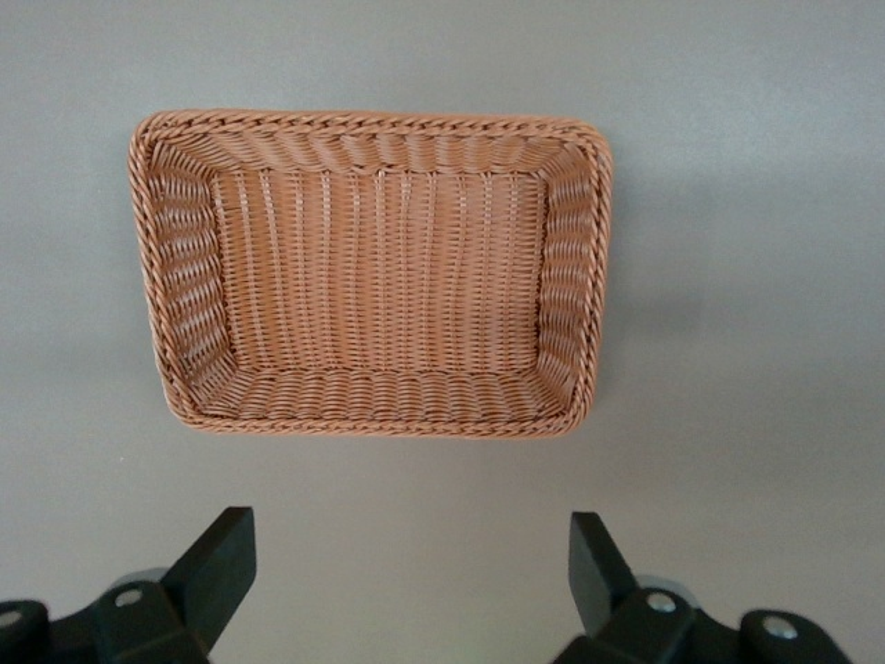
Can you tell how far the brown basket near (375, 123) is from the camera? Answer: Its depth is about 0.370 metres.
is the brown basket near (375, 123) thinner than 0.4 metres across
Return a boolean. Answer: true
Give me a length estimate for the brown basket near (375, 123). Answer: Best guess, 0.344 metres.
